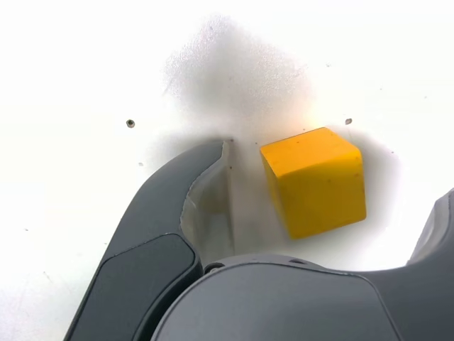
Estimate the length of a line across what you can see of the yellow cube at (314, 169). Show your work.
Real size ≈ 5.3 cm
Edges: (304, 133), (332, 229)
Size in the image = √((332 − 304)² + (229 − 133)²) = 100 px
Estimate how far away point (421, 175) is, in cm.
18.1
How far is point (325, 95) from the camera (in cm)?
15.2
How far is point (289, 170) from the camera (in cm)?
12.7
